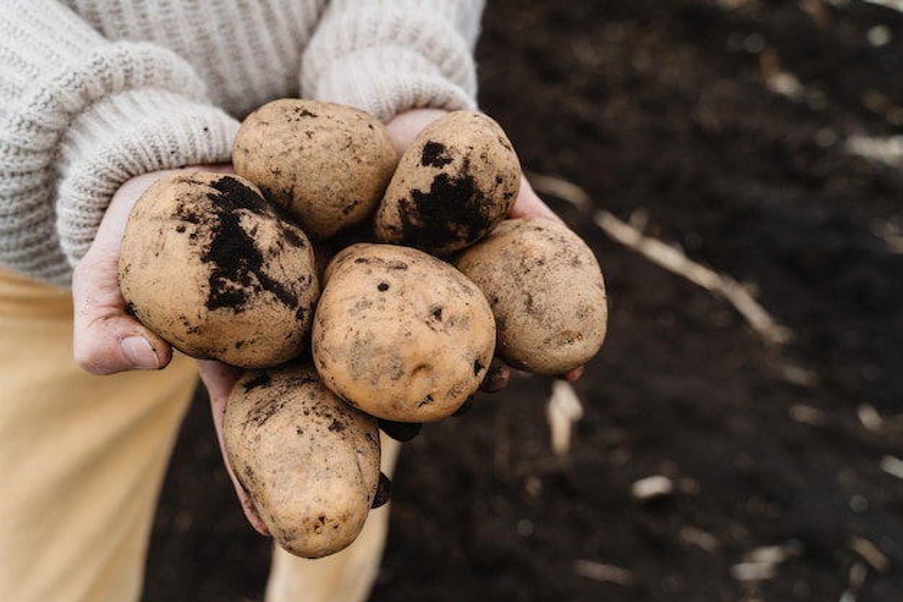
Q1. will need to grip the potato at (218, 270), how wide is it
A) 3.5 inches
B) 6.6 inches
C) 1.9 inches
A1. A

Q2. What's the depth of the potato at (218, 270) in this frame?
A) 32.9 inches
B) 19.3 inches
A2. B

